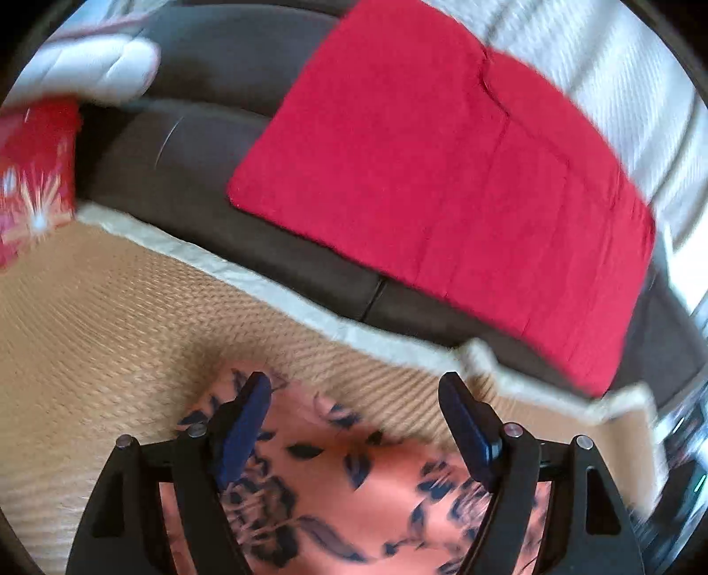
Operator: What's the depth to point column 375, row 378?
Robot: Roughly 27.1 cm from the viewpoint.
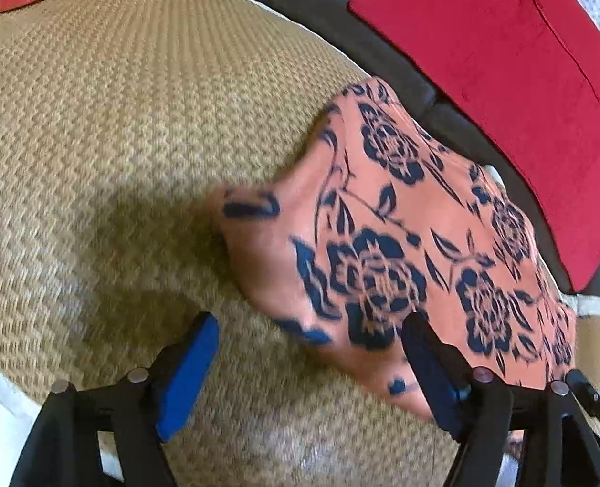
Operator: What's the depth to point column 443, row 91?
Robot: Roughly 37.0 cm from the viewpoint.
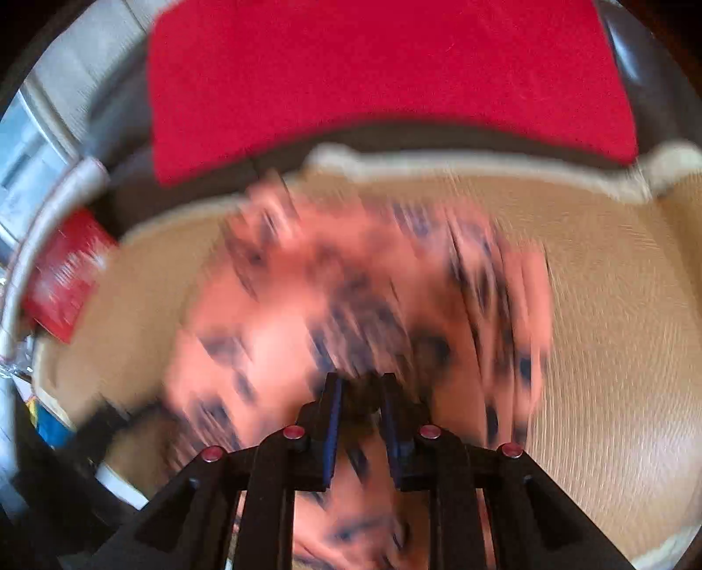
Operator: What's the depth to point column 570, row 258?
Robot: Roughly 19.0 cm from the viewpoint.
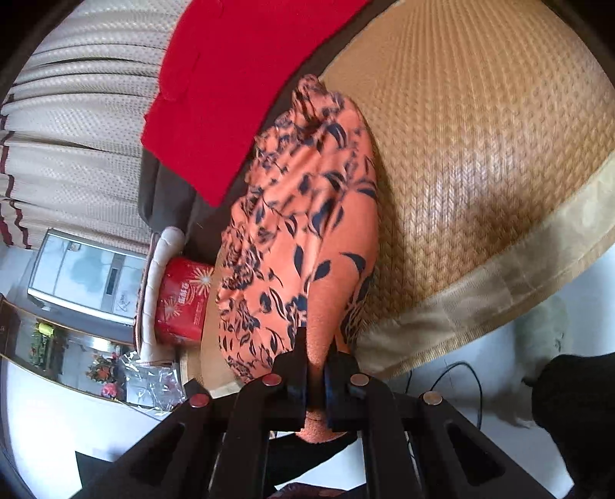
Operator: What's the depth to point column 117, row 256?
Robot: Roughly 120.1 cm from the viewpoint.
